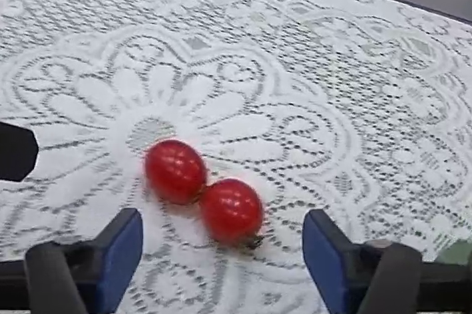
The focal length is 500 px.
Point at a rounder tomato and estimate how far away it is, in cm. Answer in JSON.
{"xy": [174, 168], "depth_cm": 24.5}
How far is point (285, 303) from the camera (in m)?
0.218
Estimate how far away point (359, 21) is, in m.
0.453
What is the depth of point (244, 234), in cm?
23.0
